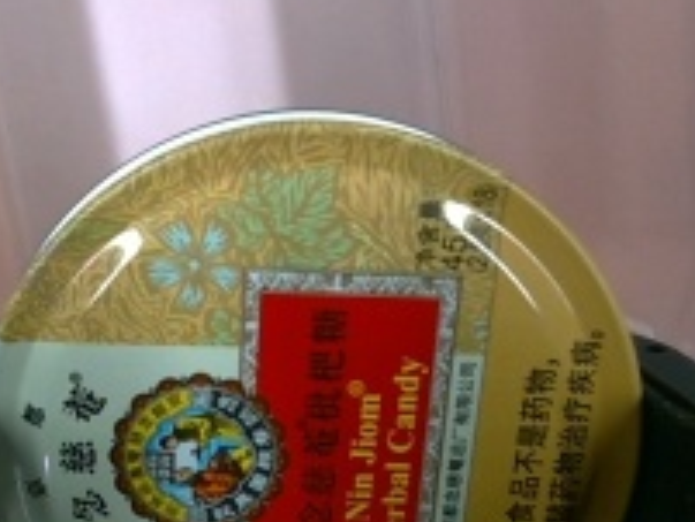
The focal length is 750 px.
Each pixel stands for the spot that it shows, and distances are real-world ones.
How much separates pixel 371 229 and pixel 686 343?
0.300 feet

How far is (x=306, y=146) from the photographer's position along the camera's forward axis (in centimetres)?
6.5

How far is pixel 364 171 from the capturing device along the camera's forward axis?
0.066 m

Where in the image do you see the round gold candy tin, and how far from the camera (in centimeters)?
(312, 440), 6.8 centimeters

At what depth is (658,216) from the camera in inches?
5.96

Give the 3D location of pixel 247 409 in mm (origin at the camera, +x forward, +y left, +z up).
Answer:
(67, 9, -13)

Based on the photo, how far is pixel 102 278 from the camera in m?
0.063

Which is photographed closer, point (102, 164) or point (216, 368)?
point (216, 368)

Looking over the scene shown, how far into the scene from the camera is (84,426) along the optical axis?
0.065 metres

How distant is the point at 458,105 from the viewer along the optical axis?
9.92 inches

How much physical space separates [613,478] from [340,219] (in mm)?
37

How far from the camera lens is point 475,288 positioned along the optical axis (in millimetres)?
69

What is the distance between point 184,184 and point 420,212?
0.020 m

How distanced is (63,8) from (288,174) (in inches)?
7.52

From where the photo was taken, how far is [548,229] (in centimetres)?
7.0

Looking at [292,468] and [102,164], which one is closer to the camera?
[292,468]

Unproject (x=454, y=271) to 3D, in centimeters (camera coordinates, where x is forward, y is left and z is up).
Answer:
(6.9, -0.9, -0.1)

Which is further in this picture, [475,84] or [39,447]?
[475,84]
